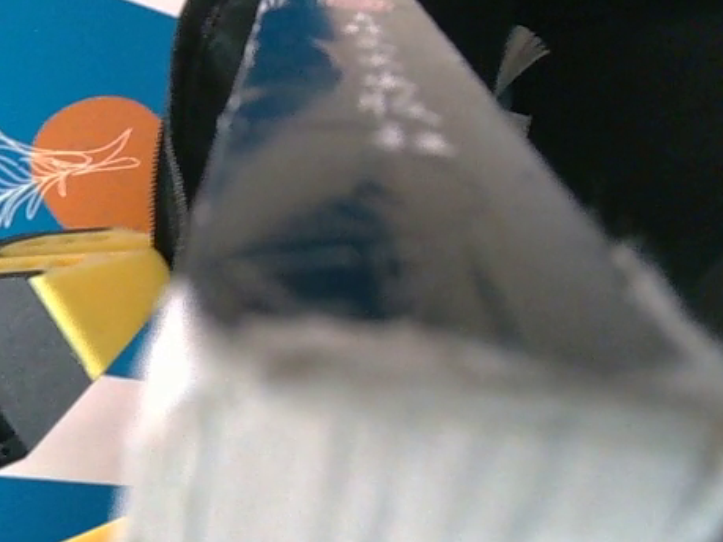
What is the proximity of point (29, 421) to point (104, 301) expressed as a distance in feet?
0.152

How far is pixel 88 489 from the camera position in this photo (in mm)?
661

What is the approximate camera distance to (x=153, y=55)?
2.216ft

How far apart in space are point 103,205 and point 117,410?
0.230 metres

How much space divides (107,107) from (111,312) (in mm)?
554

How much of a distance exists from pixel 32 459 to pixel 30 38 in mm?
449

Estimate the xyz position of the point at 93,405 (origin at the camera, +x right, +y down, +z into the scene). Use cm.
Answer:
(-29.7, 15.0, 65.8)

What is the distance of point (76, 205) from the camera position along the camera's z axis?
0.643m

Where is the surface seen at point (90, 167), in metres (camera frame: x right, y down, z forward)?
(-0.295, -0.113, 0.649)

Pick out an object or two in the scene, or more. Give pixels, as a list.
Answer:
- backpack (663,95)

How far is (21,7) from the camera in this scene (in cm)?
61.2

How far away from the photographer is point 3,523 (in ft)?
2.048

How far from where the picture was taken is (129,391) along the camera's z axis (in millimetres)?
675

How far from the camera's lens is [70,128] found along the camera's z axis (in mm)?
638

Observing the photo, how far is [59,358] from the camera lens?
0.568 ft
